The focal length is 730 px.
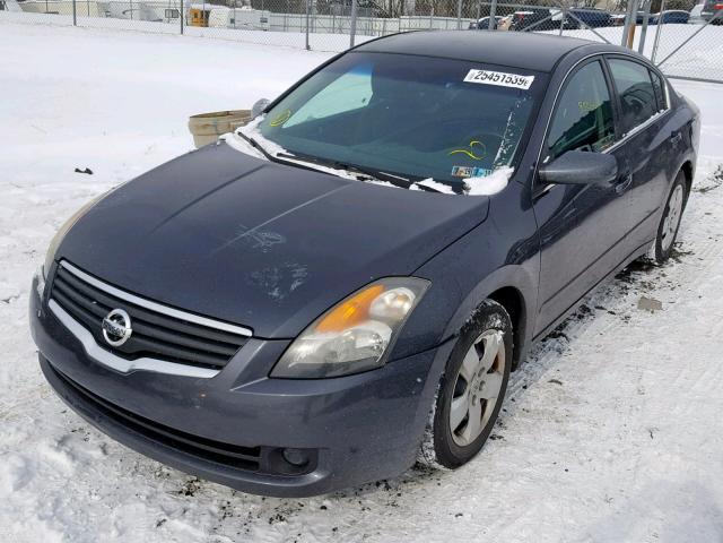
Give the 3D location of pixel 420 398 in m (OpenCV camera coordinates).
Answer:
(0.20, 0.43, 2.46)

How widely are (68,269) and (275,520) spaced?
1213mm

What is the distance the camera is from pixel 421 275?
2.52 meters

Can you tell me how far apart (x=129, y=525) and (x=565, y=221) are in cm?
220

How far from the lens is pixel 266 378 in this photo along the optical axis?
2.25 m

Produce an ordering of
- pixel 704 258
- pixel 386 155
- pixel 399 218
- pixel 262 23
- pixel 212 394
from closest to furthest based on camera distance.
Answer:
pixel 212 394 < pixel 399 218 < pixel 386 155 < pixel 704 258 < pixel 262 23

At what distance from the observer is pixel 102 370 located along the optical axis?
8.04 feet

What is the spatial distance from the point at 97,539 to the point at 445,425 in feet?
4.12

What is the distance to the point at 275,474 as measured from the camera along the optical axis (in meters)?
2.35

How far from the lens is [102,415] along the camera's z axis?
8.46ft

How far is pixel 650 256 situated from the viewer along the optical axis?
16.7 ft

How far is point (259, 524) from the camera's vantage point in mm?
2564

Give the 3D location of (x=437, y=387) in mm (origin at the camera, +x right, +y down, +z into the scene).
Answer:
(265, 402, 2521)

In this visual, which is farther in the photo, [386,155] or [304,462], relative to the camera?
[386,155]

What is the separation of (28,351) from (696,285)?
13.6 feet

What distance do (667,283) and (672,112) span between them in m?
1.14

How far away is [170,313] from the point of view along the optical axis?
7.75 ft

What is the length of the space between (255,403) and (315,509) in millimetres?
649

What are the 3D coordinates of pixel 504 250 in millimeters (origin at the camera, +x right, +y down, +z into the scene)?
(561, -82, 2850)

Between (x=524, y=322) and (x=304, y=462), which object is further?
(x=524, y=322)

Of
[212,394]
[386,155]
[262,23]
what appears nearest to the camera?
[212,394]

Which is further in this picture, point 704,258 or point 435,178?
point 704,258

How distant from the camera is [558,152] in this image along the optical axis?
3.39 meters
